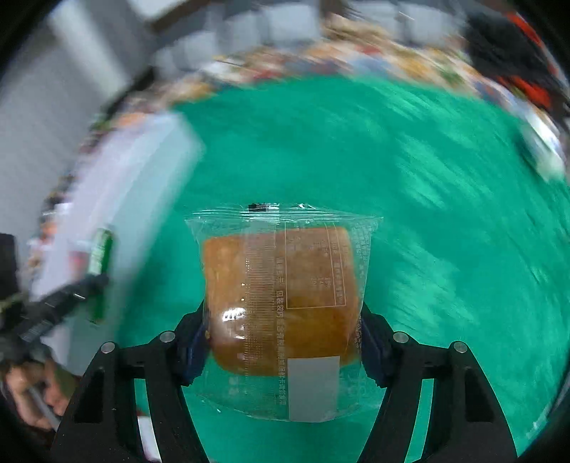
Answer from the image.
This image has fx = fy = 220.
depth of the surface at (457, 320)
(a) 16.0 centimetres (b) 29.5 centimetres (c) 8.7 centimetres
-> a
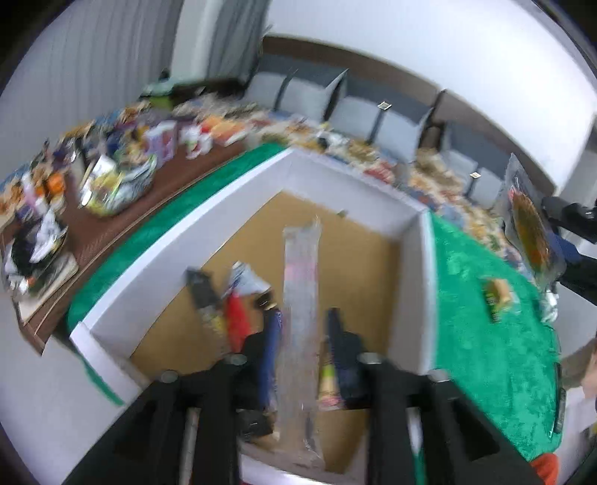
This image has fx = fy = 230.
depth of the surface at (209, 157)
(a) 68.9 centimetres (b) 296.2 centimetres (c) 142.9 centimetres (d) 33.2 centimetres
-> a
